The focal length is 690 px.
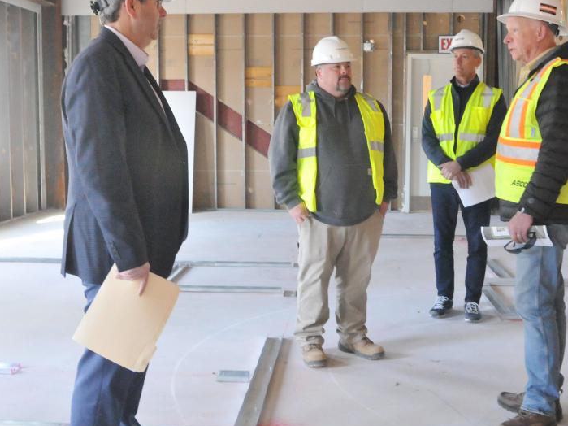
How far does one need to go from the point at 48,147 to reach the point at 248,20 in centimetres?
331

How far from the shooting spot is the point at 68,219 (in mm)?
2128

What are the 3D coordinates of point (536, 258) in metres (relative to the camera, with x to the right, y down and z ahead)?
(0.99, 0.18, 2.70)

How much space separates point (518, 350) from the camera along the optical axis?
150 inches

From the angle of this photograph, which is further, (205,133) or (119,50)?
(205,133)

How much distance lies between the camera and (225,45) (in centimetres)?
966

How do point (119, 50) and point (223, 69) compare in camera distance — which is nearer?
point (119, 50)

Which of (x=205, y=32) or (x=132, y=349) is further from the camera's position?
(x=205, y=32)

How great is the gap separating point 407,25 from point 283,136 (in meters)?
6.50

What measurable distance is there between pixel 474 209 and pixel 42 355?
2664 mm

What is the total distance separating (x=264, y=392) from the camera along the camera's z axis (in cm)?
314

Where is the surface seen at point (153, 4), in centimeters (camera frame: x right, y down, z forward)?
(-43, -68, 225)

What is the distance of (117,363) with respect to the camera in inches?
81.9

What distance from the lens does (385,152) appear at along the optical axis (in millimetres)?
3701

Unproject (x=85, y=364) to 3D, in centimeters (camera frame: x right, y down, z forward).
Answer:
(-60, 46, 212)

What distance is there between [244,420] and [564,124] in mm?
1697

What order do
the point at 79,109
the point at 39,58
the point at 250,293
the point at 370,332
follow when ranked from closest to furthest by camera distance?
the point at 79,109 < the point at 370,332 < the point at 250,293 < the point at 39,58

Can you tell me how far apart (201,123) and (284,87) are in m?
1.28

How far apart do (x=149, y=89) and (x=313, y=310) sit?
1.76m

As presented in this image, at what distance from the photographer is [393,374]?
11.4ft

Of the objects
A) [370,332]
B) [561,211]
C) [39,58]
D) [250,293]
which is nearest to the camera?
[561,211]

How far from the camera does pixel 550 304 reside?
2.72 m

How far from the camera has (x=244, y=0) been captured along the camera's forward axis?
371 inches
